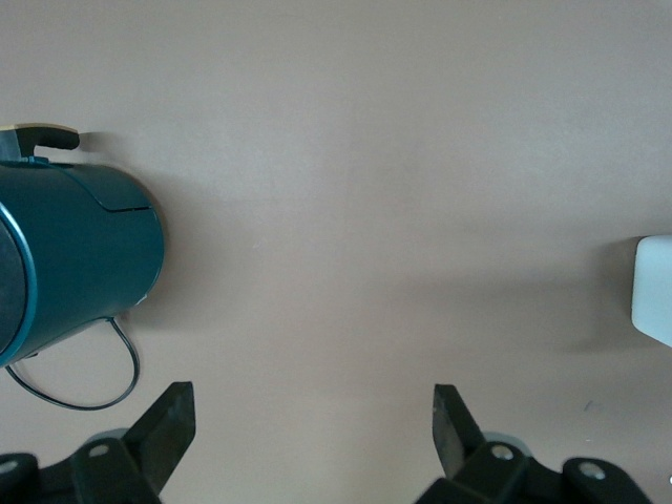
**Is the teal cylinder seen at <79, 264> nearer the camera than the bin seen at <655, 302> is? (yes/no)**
yes

